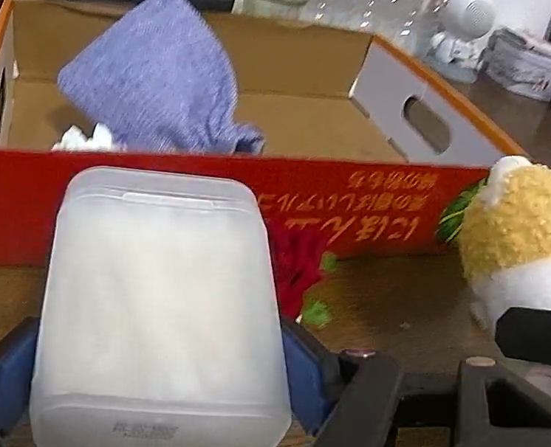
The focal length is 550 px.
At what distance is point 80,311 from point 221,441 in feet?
0.150

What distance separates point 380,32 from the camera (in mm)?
667

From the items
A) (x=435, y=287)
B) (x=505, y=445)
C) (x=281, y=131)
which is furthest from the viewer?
(x=281, y=131)

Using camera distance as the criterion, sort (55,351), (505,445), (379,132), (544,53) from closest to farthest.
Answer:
(505,445), (55,351), (379,132), (544,53)

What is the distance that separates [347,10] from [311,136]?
0.272 metres

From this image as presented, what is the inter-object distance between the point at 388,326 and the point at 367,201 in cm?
6.7

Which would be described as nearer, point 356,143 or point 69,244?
point 69,244

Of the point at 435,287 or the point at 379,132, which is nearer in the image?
the point at 435,287

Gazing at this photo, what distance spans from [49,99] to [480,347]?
34.4 cm

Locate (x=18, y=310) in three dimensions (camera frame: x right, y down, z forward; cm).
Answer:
(-11.5, 4.1, 23.0)

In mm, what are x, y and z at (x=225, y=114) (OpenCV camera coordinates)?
(-27, -61, 307)

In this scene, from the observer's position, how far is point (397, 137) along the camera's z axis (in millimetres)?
464

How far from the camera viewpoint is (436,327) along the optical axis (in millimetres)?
299

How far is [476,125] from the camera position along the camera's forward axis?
1.251 feet

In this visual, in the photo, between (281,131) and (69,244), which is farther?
(281,131)

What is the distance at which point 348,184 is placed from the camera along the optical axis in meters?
0.279

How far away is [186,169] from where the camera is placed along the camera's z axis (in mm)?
238

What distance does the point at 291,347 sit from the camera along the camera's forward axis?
132 mm

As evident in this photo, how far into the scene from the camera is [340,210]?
0.291 metres

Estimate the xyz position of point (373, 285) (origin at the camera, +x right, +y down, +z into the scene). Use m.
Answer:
(0.057, 0.036, 0.313)

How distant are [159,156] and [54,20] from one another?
23.3cm

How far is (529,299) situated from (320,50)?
1.134 ft

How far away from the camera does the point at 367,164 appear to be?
10.80 inches
